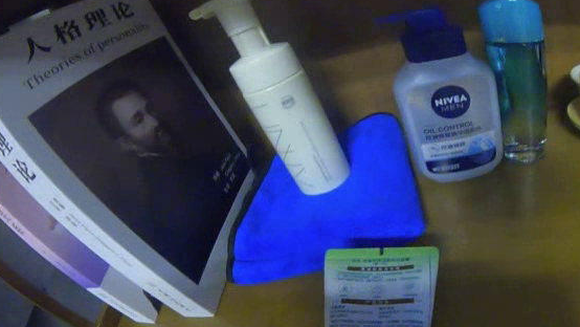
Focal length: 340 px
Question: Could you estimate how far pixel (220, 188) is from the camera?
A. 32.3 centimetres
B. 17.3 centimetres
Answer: A

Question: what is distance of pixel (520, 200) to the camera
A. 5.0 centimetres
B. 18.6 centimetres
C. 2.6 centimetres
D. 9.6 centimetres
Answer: B

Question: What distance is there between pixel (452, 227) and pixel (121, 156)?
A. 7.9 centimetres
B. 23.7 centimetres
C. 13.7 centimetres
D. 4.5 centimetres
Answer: B

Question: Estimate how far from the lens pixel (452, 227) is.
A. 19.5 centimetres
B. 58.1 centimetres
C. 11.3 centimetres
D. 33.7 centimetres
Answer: A

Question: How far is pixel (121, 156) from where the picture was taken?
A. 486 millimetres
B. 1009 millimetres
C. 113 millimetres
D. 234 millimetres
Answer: D

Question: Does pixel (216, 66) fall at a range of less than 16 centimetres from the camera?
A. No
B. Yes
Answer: A

